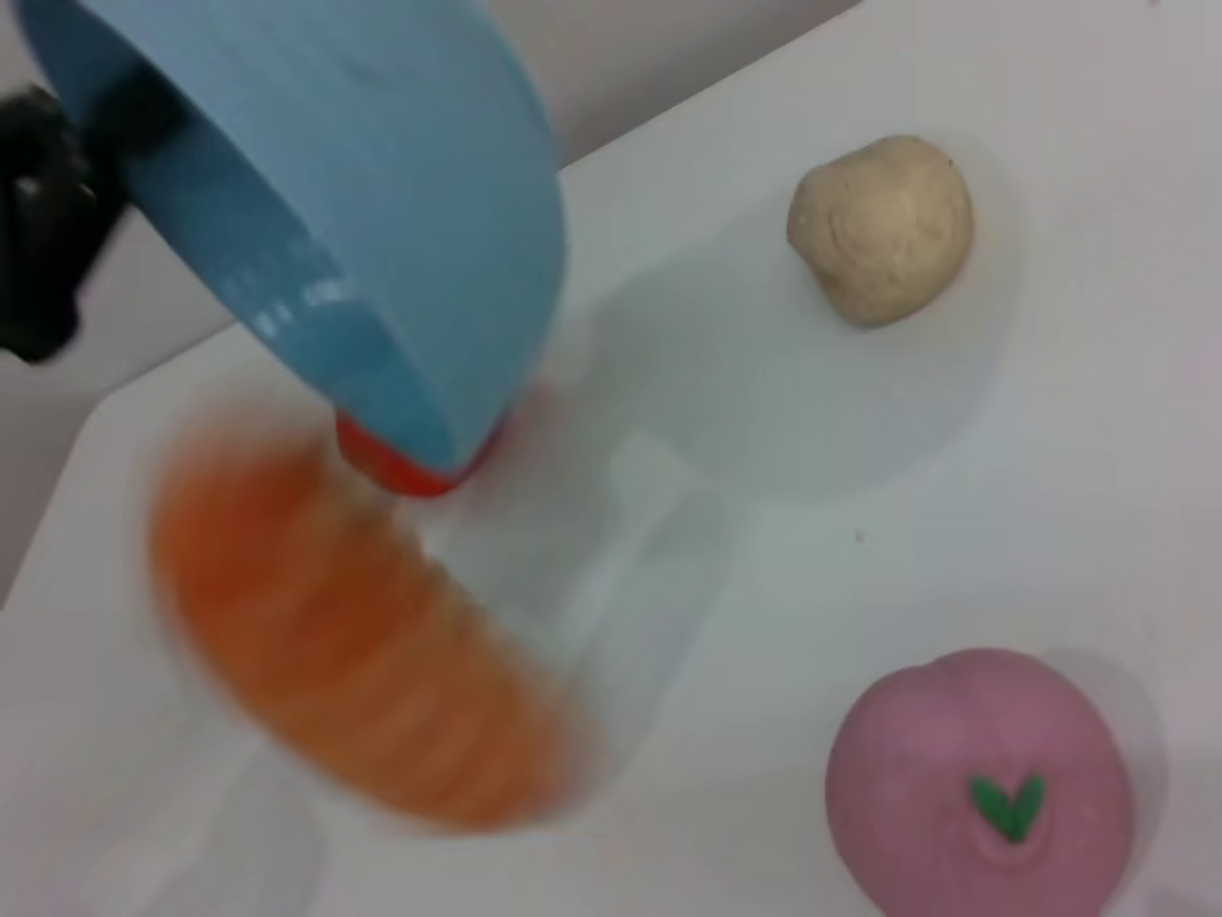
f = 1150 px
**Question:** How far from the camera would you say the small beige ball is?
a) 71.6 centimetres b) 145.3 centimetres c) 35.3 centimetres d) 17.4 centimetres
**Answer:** c

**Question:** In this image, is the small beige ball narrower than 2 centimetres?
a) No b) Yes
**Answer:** a

